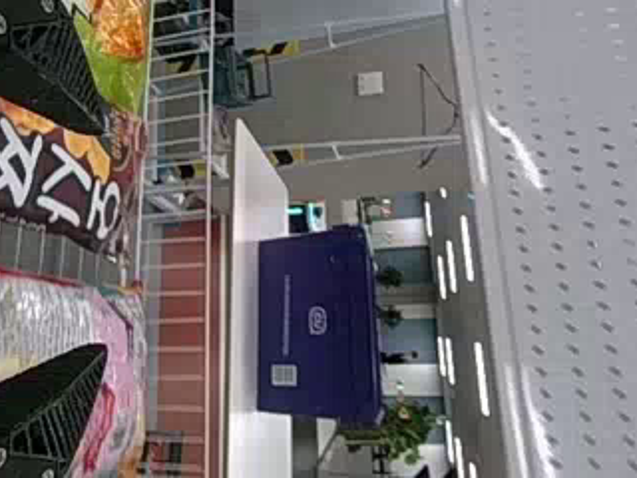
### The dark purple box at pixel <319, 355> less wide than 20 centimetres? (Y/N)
N

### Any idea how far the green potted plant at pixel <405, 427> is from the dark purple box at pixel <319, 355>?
The distance is about 783.0 centimetres.

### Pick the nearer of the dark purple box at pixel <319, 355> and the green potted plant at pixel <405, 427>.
The dark purple box is the nearer one.

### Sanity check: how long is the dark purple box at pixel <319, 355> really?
49.3 centimetres end to end.

